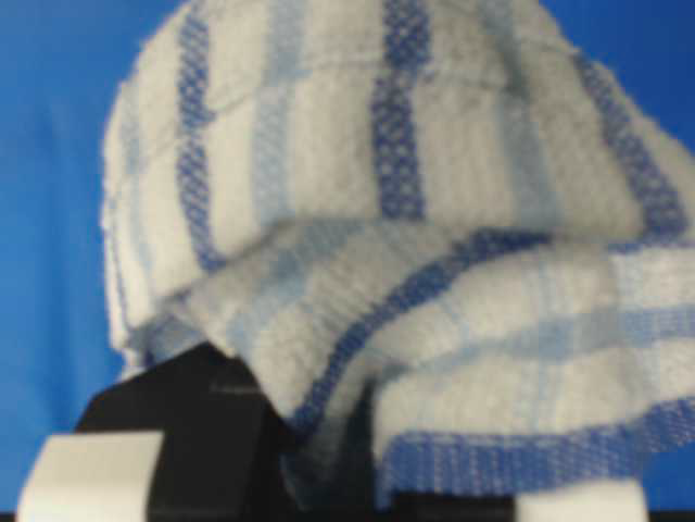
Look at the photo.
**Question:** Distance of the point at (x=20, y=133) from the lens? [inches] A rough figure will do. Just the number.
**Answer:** 16

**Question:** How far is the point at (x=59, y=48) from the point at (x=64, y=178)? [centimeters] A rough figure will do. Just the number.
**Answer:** 10

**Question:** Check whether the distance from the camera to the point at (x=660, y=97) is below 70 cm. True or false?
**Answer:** true

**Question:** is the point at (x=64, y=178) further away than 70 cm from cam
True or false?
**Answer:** false

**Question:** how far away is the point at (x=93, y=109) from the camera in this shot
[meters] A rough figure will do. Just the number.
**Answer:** 0.41

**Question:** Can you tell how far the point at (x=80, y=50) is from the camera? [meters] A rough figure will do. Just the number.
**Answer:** 0.43

